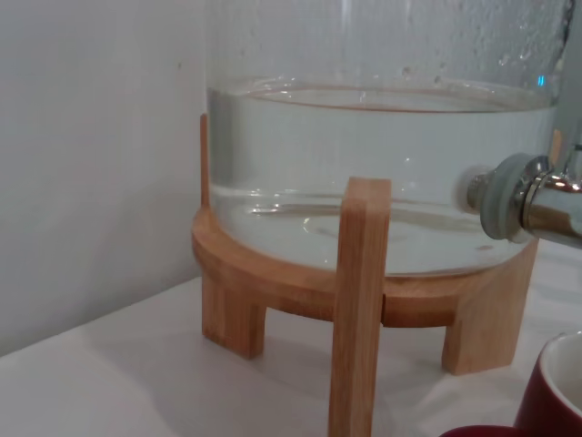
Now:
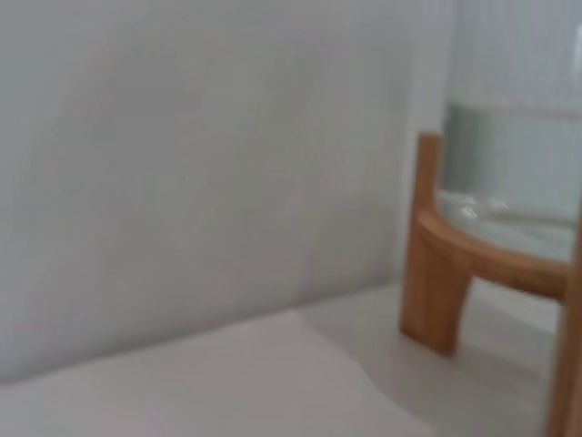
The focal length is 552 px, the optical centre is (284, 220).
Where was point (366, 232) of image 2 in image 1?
[164, 222]
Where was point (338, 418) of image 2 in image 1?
out of view
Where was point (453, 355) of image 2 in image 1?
[259, 357]
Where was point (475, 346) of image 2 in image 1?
[283, 340]
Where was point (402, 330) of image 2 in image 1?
[205, 335]
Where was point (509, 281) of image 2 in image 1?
[280, 303]
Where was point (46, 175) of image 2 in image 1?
out of view
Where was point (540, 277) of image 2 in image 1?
[311, 296]
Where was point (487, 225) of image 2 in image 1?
[261, 229]
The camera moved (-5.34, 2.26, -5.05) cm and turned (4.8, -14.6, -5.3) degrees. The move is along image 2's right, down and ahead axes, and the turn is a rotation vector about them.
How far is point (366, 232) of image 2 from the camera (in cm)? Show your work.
In image 1: (164, 222)
Lens distortion: small
With the camera's turn undone = (164, 222) rotated by (-4.8, 14.6, 5.3) degrees = (304, 264)
Parallax in x = 304 − 366 = -62 px
Pixels from centre = 304 − 284 = 20 px
Depth = (focal length × move right − pixels from centre × move ahead) ÷ parallax = (552 × (-5.34) − 20 × (-5.05)) ÷ (-62) = (-2947.68 − (-101)) ÷ (-62) = -2846.68 ÷ (-62) = 45.9 cm
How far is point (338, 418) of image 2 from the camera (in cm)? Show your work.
In image 1: out of view, so can't triangulate
Depth by eye ≈ 30.6 cm
